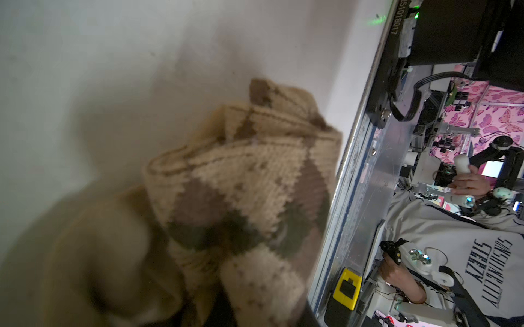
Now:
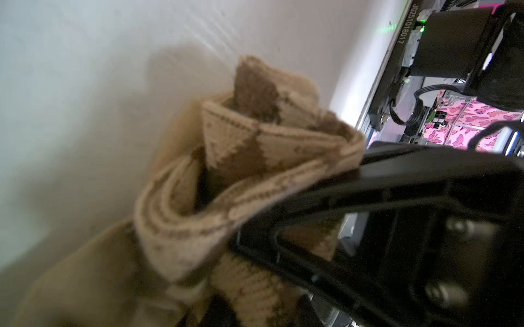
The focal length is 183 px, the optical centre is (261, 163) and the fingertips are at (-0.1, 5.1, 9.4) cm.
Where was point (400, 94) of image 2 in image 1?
[401, 86]
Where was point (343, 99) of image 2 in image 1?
[336, 102]
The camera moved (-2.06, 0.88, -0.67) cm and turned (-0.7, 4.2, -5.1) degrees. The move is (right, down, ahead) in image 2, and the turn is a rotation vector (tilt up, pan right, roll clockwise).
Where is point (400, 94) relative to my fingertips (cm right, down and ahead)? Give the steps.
Same point in image 1: (401, 86)
Lens distortion: small
With the camera's turn undone = (401, 86) rotated by (0.7, -4.2, 5.1) degrees = (387, 99)
Disparity in x = 387 − 400 = -13 px
Pixels from centre = 387 − 261 = 126 px
Depth = (focal length × move right − pixels from centre × move ahead) / disparity = (183 × (-2.06) − 126 × (-0.67)) / (-13) = (-376.98 − (-84.42)) / (-13) = -292.56 / (-13) = 22.5 cm
Right of the camera ≈ 17.1 cm
Down from the camera ≈ -8.0 cm
Offset = (right, down, depth) − fingertips = (17.1, -8.0, 22.5) − (-0.1, 5.1, 9.4) = (17.2, -13.1, 13.1) cm
Is that point where the fingertips would close? no
